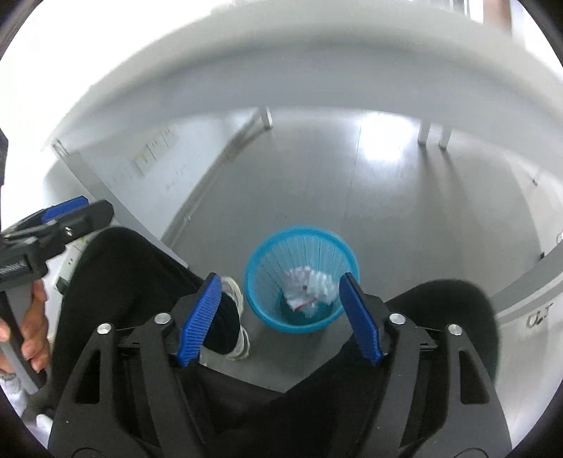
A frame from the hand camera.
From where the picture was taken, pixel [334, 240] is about 20.6 inches away.
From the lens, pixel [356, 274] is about 18.1 inches away.
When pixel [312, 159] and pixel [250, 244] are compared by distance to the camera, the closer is pixel [250, 244].
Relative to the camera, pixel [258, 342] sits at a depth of 24.2 inches.
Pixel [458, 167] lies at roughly 35.0 inches from the camera.
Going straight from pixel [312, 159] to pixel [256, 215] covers 17.2 inches.
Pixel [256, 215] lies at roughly 36.3 inches from the camera.
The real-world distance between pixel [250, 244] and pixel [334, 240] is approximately 16.1 inches.
